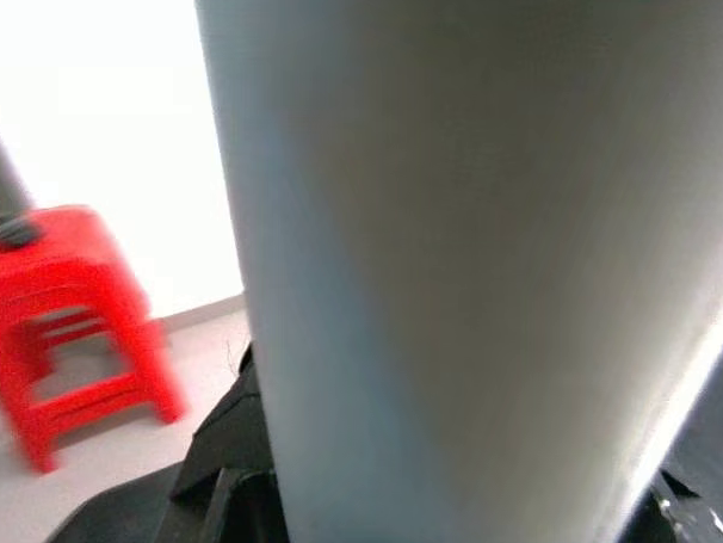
Find the distance between point (425, 36) and point (87, 257). (Unit: cm)
94.9 cm
Let me know the depth of point (623, 402). (Unit: cm)
5.0 cm
Tell me how far into the scene point (90, 241) sits, measured from the camera. (Unit: cm)
88.1 cm
How far off is point (129, 303) from whoever took this picture (cm)?
91.9 cm
is point (479, 174) behind point (87, 257) depth-wise
(yes/no)
No
distance camera point (425, 36)
(Unit: cm)
3.5 cm
